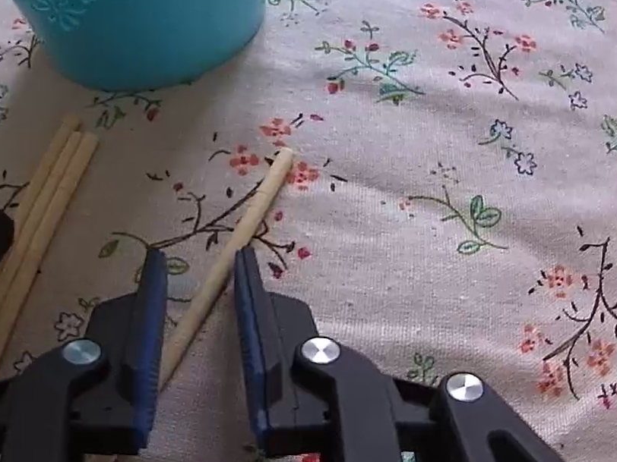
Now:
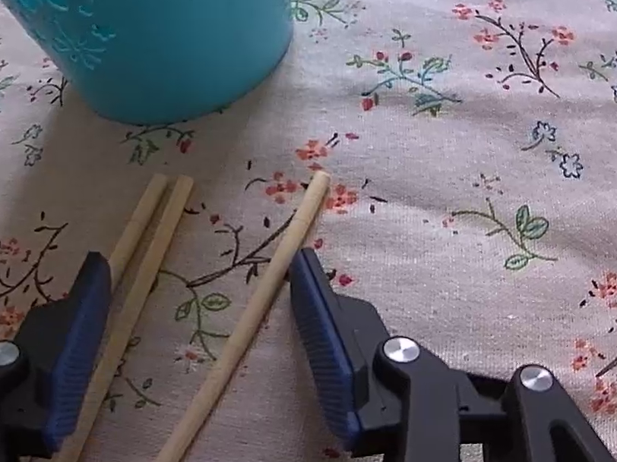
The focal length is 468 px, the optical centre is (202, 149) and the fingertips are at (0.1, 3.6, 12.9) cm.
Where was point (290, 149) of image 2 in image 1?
[255, 124]
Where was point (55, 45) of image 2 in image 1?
[34, 3]
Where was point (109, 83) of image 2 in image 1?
[82, 46]
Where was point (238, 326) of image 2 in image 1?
[198, 292]
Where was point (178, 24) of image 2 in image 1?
out of view
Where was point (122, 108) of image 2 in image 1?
[91, 73]
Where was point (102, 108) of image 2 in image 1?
[71, 72]
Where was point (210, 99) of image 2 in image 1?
[178, 70]
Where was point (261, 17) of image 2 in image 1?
out of view
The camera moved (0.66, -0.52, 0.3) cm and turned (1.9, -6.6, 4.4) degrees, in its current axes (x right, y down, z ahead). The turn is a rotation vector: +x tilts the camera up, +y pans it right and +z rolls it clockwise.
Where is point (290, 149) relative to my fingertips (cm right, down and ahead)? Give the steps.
In image 1: (255, 124)
Lens distortion: small
Without the rotation = (255, 124) rotated by (-1.9, 6.6, -4.4) degrees = (309, 133)
Disparity in x = 309 - 290 = 19 px
Pixels from centre = 309 - 202 = 107 px
Depth = (focal length · move right - pixels from centre · move ahead) / disparity = (468 · 0.66 - 107 · 0.3) / 19 = (308.88 - 32.1) / 19 = 276.78 / 19 = 14.6 cm
Right of the camera = (x - centre x) · depth / focal length = (290 - 202) · 14.6 / 468 = 2.7 cm
Down from the camera = (y - centre y) · depth / focal length = (149 - 149) · 14.6 / 468 = 0.0 cm
From the fingertips = (right, down, depth) - fingertips = (2.7, 0.0, 14.6) - (0.1, 3.6, 12.9) = (2.6, -3.6, 1.7) cm
Between the fingers? no
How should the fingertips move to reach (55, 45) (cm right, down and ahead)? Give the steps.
In image 1: (34, 3)
Lens distortion: too large to triangulate
Depth by eye ≈ 15.0 cm
Right of the camera ≈ -5.0 cm
Down from the camera ≈ -3.5 cm
From the fingertips = (right, down, depth) - fingertips = (-5.0, -3.5, 15.0) - (0.1, 3.6, 12.9) = (-5.1, -7.1, 2.1) cm
Between the fingers? no
